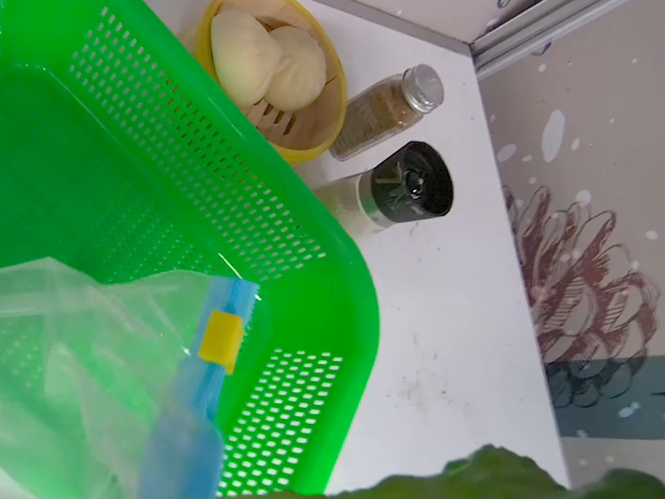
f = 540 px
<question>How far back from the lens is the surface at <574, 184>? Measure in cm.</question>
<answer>Around 84.2 centimetres.</answer>
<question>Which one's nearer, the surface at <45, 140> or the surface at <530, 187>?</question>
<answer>The surface at <45, 140>.</answer>
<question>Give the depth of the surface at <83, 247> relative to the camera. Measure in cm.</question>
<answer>Around 37.8 centimetres.</answer>
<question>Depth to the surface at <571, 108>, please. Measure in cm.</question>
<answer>Around 84.6 centimetres.</answer>
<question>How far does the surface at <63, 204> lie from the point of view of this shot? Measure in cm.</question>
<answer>Around 37.2 centimetres.</answer>
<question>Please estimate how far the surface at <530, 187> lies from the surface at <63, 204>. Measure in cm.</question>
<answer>Around 69.1 centimetres.</answer>
